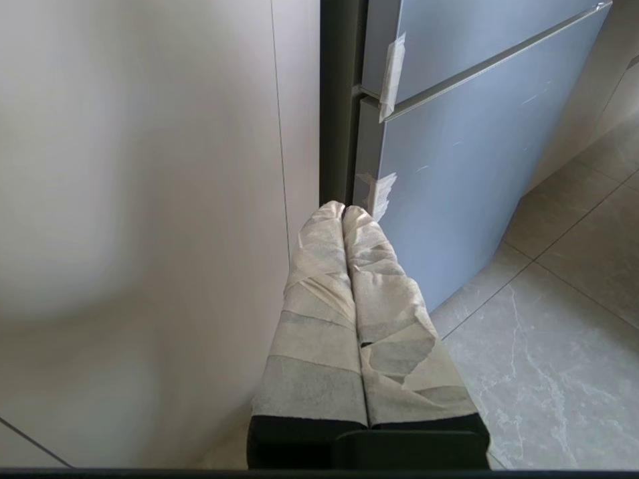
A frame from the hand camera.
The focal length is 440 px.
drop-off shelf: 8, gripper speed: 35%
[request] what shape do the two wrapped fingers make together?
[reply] a tapered wedge, narrow at the tip
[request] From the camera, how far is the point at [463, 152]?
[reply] 76.1 cm
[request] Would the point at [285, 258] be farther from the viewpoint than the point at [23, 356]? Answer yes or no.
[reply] yes
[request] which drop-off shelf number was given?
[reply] the drop-off shelf is number 8.
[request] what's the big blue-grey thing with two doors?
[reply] a fridge
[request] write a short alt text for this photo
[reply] a gripper with tape-wrapped fingers points toward a blue-grey fridge beside pale cabinet panels.
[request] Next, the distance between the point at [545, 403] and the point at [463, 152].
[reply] 74.2 cm
